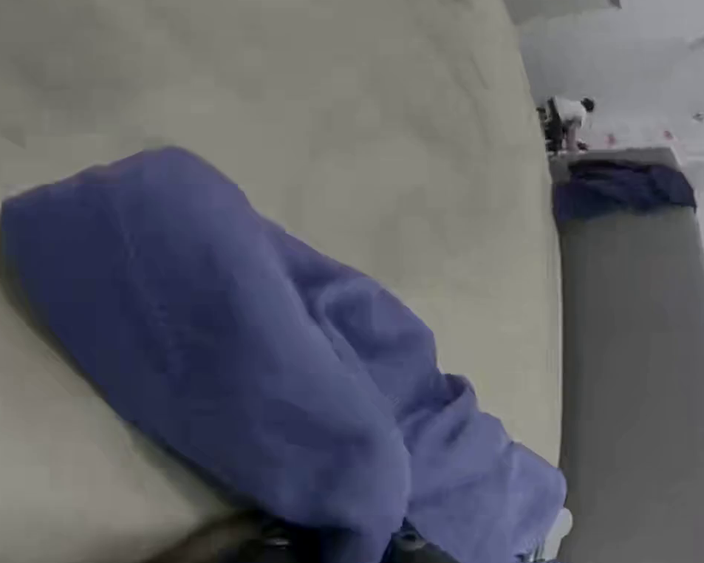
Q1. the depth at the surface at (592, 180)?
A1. 122.5 centimetres

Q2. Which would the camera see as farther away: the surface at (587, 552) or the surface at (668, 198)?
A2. the surface at (668, 198)

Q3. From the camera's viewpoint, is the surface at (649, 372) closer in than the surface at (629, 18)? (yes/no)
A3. yes

